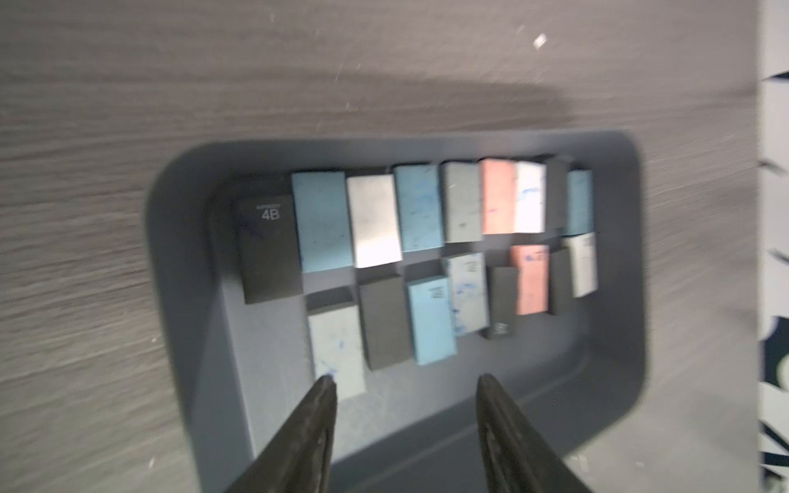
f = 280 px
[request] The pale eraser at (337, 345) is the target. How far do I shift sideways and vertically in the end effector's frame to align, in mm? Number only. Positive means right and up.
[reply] [-34, -25]
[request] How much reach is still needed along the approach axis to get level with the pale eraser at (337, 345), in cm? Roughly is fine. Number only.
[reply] 4
